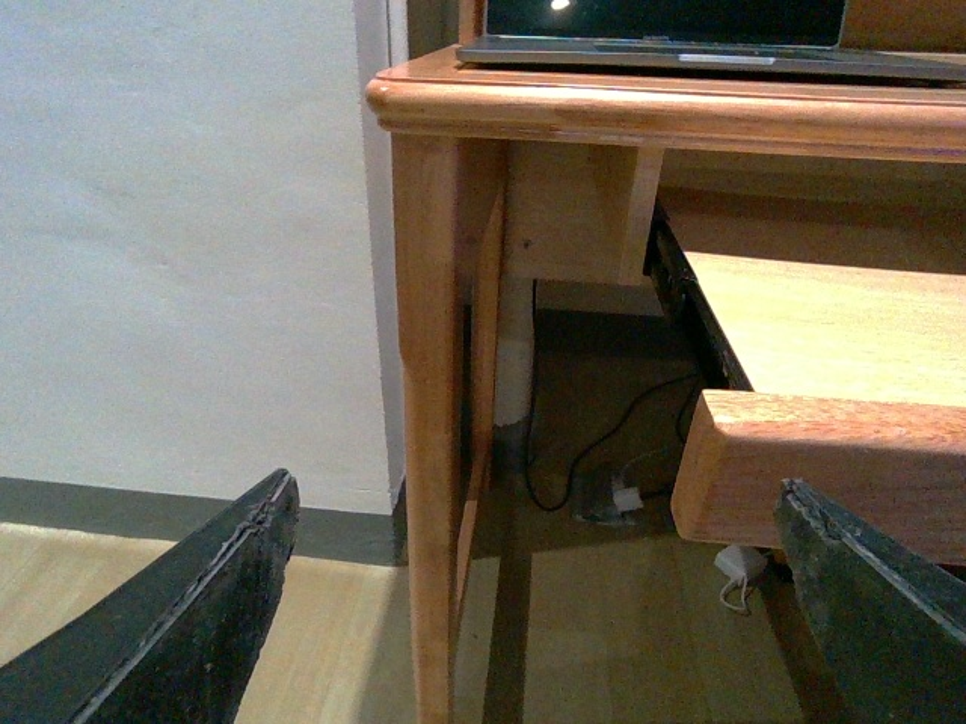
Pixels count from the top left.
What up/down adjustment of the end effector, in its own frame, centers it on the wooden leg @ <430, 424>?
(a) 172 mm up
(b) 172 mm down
(b)
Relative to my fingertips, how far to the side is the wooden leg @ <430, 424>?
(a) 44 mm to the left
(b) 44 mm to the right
(a)
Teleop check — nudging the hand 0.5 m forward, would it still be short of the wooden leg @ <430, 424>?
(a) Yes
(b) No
(b)
